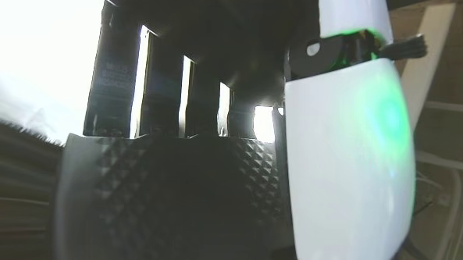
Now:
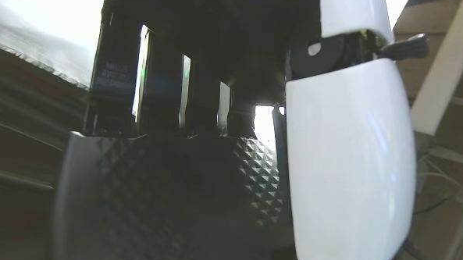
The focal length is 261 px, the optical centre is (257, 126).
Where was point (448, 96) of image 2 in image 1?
[421, 100]
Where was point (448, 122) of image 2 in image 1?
[424, 126]
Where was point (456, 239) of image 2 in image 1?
[443, 243]
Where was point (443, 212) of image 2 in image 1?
[427, 217]
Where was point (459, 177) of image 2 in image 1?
[440, 180]
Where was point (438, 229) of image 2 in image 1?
[424, 234]
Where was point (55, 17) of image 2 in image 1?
out of view
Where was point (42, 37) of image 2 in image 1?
out of view
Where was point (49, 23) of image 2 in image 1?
out of view
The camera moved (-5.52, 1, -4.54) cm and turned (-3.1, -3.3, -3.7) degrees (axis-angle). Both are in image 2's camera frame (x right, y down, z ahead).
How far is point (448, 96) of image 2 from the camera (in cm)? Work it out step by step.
In image 1: (421, 100)
Lens distortion: small
Without the rotation = (421, 100) rotated by (3.1, 3.3, 3.7) degrees = (446, 96)
Shift in x = 446 − 448 = -2 px, too small to triangulate
Depth ≈ 177.0 cm
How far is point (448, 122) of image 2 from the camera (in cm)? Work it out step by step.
In image 1: (424, 126)
Lens distortion: small
Without the rotation = (424, 126) rotated by (3.1, 3.3, 3.7) degrees = (446, 123)
Shift in x = 446 − 448 = -2 px, too small to triangulate
Depth ≈ 195.7 cm
